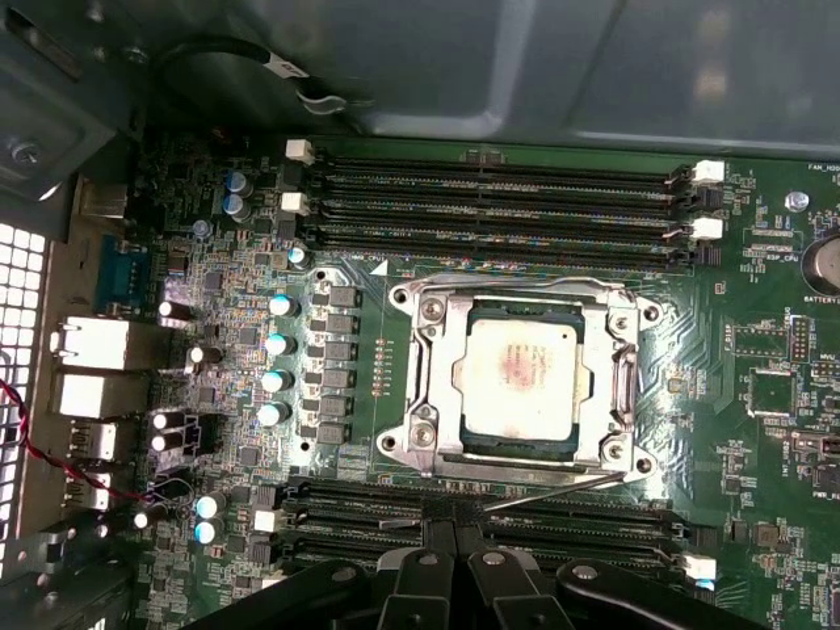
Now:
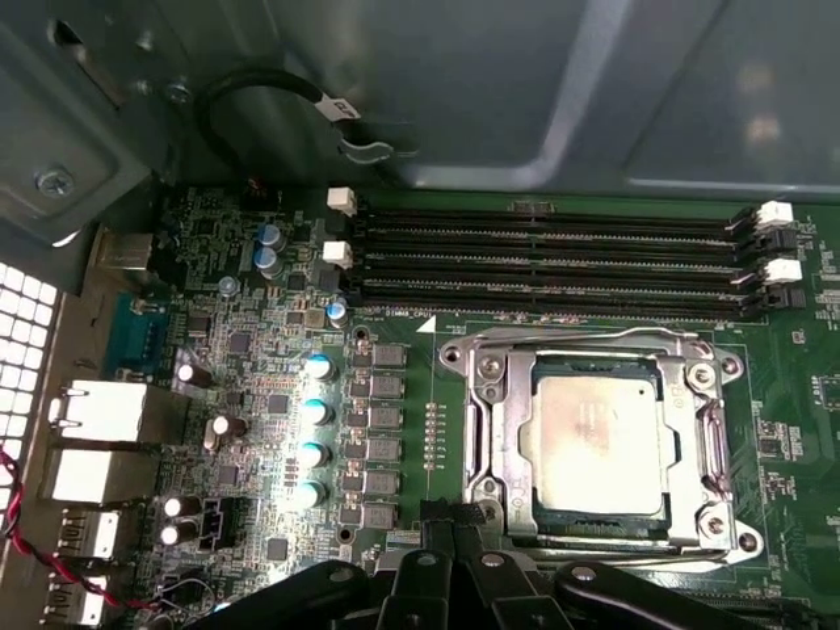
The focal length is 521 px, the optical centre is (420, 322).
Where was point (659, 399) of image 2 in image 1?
[580, 342]
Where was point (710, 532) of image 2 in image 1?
[611, 456]
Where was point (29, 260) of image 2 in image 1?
[17, 215]
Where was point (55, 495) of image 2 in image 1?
[61, 410]
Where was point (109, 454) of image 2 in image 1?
[102, 379]
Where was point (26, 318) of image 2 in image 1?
[20, 266]
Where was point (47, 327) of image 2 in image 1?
[40, 272]
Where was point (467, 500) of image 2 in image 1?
[407, 423]
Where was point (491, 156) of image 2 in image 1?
[442, 108]
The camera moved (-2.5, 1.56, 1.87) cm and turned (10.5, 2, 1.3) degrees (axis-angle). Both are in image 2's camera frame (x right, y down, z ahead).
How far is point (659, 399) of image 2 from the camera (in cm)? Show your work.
In image 1: (580, 342)
Lens distortion: small
Corrected for the turn = (580, 342) rotated by (-10.5, -2, -1.3) degrees = (565, 435)
Shift in x = 565 − 659 = -94 px
Pixels from centre = 565 − 420 = 145 px
Depth = (focal length × move right − pixels from centre × move ahead) / shift = (521 × (-2.5) − 145 × 1.87) / (-94) = (-1302.5 − 271.15) / (-94) = -1573.65 / (-94) = 16.7 cm
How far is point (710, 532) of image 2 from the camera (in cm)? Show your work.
In image 1: (611, 456)
Lens distortion: small
Corrected for the turn = (611, 456) rotated by (-10.5, -2, -1.3) degrees = (607, 557)
Shift in x = 607 − 710 = -103 px
Pixels from centre = 607 − 420 = 187 px
Depth = (focal length × move right − pixels from centre × move ahead) / shift = (521 × (-2.5) − 187 × 1.87) / (-103) = (-1302.5 − 349.69) / (-103) = -1652.19 / (-103) = 16.0 cm
